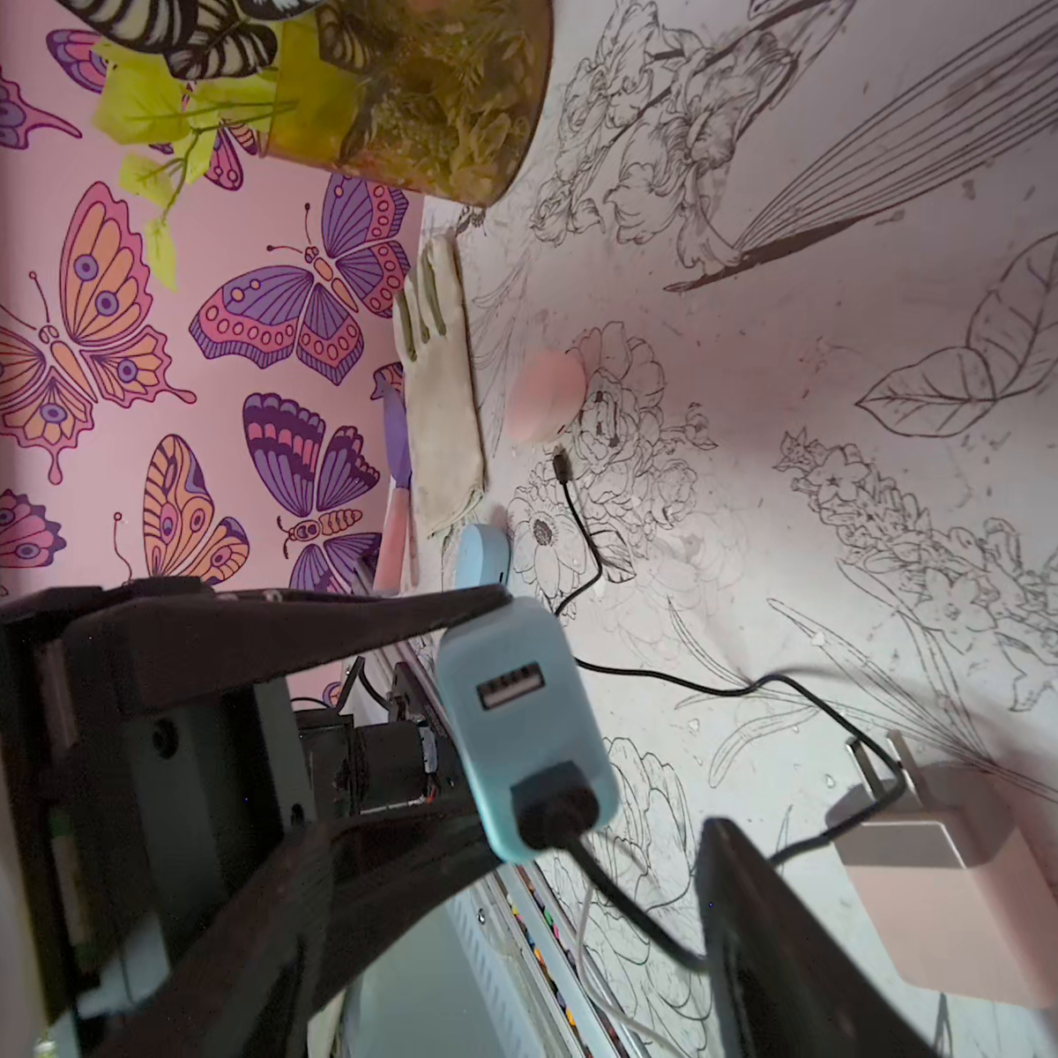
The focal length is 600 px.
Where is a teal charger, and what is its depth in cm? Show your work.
Pixel: (516, 703)
Endpoints: (459, 751), (590, 707)
Apparent span = √((590 − 459)² + (751 − 707)²) = 138 px
True span ≈ 2.5 cm
Distance = focal length × true span / apparent span = 600 × 2.5 / 138 = 10.9 cm
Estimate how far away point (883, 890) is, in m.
0.170
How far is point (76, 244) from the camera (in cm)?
55.8
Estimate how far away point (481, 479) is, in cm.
46.3
